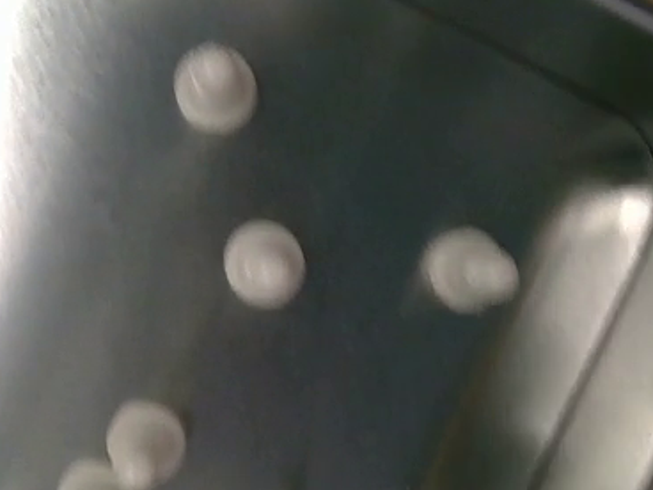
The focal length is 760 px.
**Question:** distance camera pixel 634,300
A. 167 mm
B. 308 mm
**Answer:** A

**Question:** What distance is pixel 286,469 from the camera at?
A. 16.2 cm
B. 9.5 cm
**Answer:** A

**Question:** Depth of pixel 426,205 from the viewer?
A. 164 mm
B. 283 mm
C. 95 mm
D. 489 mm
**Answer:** A

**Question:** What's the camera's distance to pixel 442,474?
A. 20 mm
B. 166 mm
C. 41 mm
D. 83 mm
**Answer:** B

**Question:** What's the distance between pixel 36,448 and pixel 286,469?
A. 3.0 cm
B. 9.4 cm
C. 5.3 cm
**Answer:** C

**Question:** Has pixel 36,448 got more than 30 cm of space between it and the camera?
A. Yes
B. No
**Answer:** B

